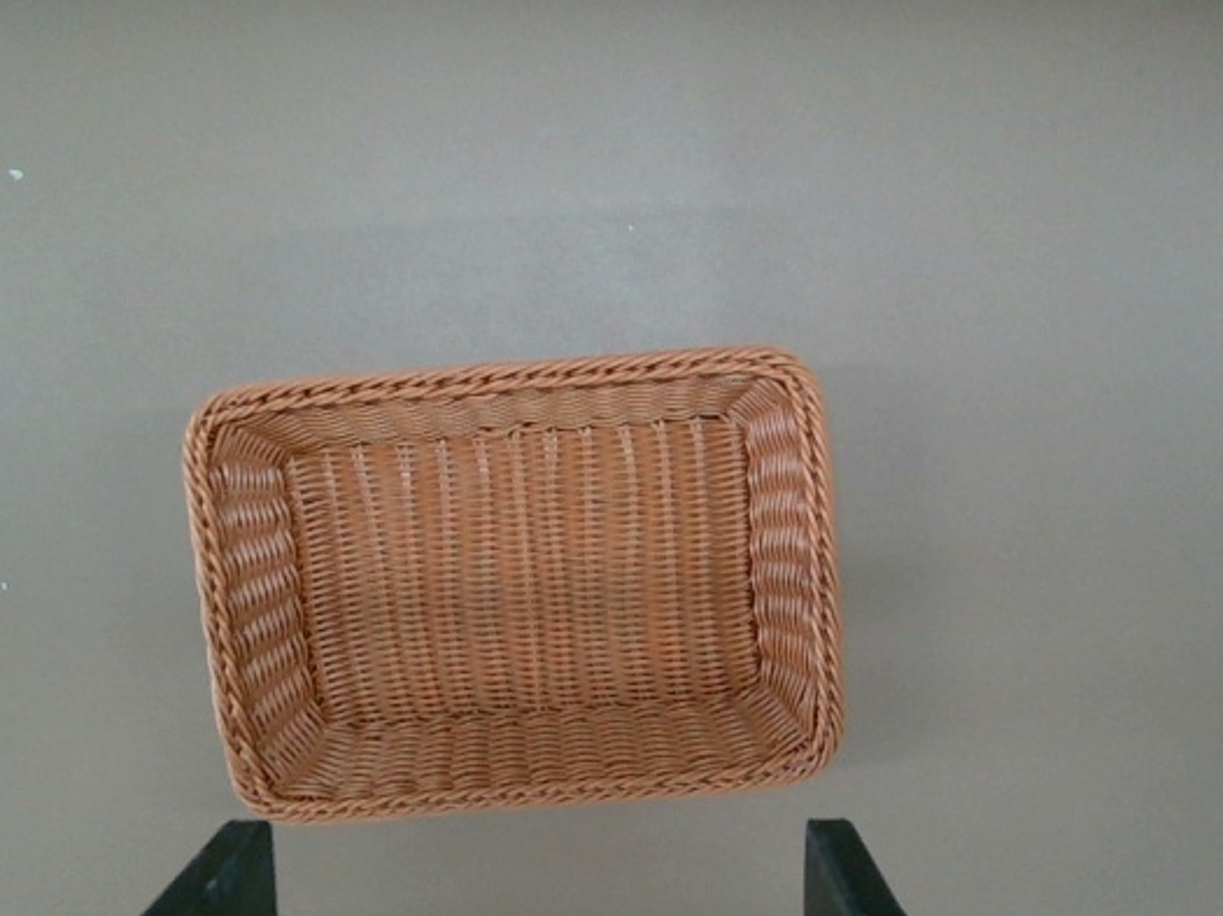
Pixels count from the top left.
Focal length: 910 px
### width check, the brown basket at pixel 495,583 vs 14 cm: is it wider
yes

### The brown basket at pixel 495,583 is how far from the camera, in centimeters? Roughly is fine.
Roughly 54 cm from the viewpoint.

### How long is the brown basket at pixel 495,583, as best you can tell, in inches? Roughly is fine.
Roughly 13 in.

